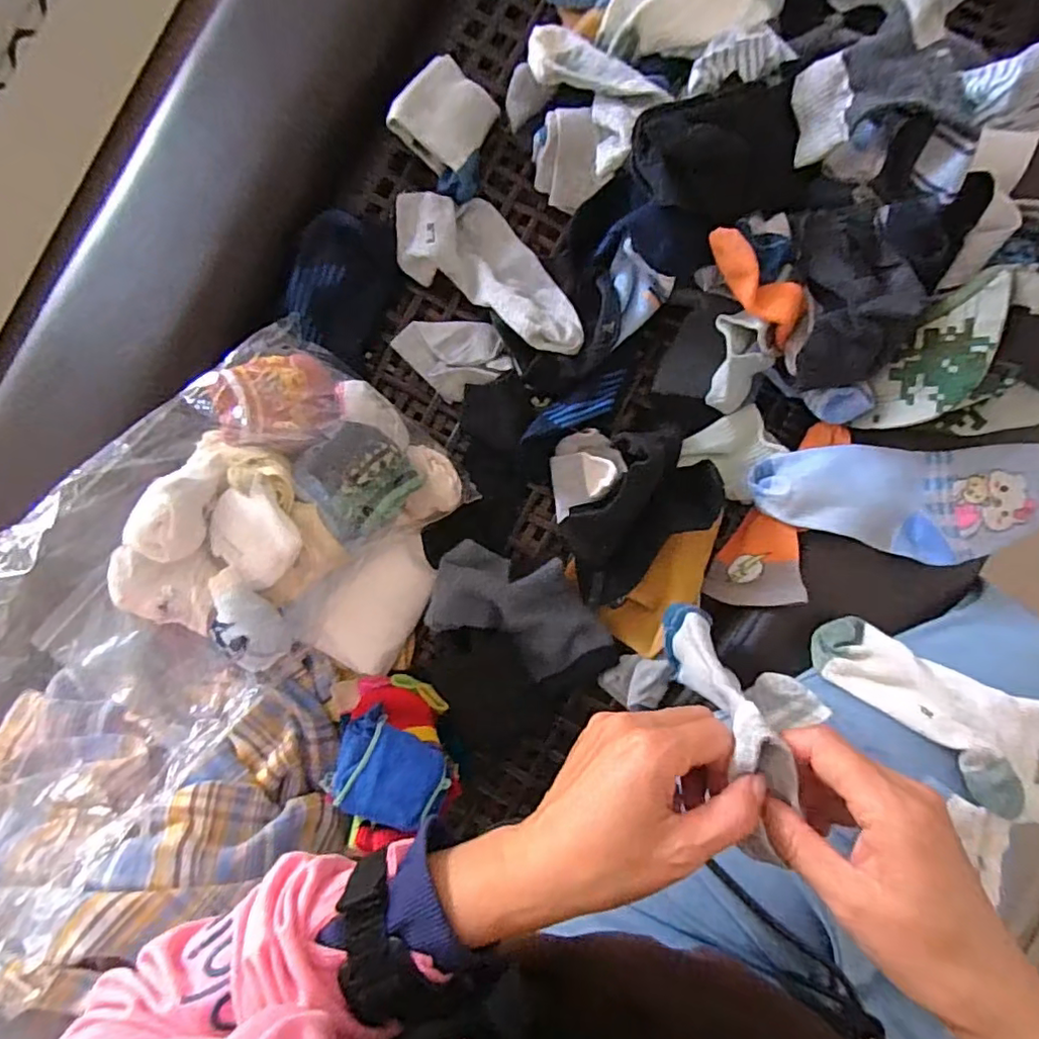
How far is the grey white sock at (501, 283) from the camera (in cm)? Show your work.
Edges: (395, 219), (582, 325)
Physical size ≈ 18.6 cm
Apparent size = √((582 − 395)² + (325 − 219)²) = 215 px
Focal length ≈ 580 px
Depth = focal length × physical size ÷ apparent size = 580 × 18.6 ÷ 215 = 50.2 cm
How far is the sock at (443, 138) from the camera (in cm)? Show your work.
Edges: (390, 105), (476, 191)
Physical size ≈ 10.5 cm
Apparent size = √((476 − 390)² + (191 − 105)²) = 122 px
Depth = focal length × physical size ÷ apparent size = 580 × 10.5 ÷ 122 = 49.9 cm
